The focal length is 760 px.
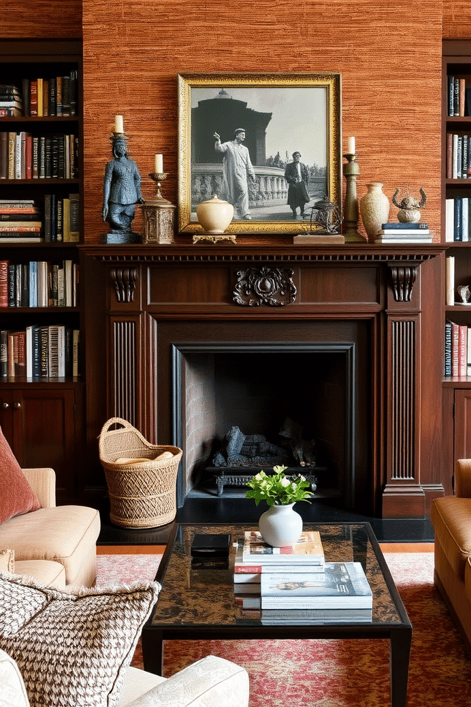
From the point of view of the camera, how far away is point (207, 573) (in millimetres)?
2433

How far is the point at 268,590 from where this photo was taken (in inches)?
87.0

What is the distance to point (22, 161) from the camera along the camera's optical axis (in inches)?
164

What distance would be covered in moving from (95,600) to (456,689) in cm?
147

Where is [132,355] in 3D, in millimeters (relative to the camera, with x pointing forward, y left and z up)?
(4019, 540, -7)

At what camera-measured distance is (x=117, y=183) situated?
12.6 feet

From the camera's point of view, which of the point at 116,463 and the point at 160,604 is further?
the point at 116,463

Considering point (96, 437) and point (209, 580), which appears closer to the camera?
point (209, 580)

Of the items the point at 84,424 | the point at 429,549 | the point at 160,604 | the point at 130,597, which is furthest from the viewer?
the point at 84,424

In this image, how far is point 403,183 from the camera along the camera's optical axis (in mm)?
3971

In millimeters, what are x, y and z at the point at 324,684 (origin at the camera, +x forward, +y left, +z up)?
(2430, -277, -1021)

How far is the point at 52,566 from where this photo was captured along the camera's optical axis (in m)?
2.50

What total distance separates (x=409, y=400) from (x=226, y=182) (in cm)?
151

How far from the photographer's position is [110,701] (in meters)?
1.35

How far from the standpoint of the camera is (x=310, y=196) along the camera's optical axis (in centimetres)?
403

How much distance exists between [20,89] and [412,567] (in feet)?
11.1

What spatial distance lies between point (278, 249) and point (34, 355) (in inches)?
59.8

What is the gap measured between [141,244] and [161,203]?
0.24m

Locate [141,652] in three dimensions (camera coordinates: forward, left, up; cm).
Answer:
(263, 31, -99)

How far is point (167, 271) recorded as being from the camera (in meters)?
3.97

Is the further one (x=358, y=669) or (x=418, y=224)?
(x=418, y=224)

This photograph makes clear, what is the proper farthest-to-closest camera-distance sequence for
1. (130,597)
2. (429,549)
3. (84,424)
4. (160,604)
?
(84,424) > (429,549) > (160,604) > (130,597)

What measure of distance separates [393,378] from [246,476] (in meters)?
1.03
